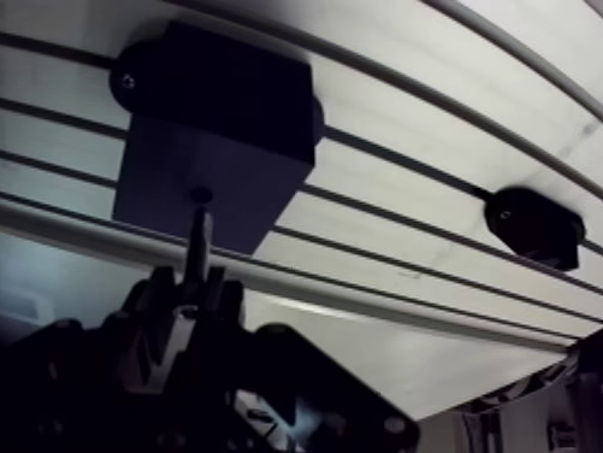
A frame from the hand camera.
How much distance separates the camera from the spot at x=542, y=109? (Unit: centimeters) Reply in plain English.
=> Looking through the camera, the spot at x=542, y=109 is about 23.7cm away.
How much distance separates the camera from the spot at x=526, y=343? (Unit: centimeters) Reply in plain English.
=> Looking through the camera, the spot at x=526, y=343 is about 51.4cm away.
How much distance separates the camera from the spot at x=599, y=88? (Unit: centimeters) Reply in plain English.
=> Looking through the camera, the spot at x=599, y=88 is about 22.1cm away.
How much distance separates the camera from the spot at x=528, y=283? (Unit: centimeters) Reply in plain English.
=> Looking through the camera, the spot at x=528, y=283 is about 40.3cm away.
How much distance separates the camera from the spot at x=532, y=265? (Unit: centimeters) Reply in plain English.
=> Looking through the camera, the spot at x=532, y=265 is about 37.9cm away.
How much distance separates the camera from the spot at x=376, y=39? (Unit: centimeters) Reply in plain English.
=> Looking through the camera, the spot at x=376, y=39 is about 21.0cm away.
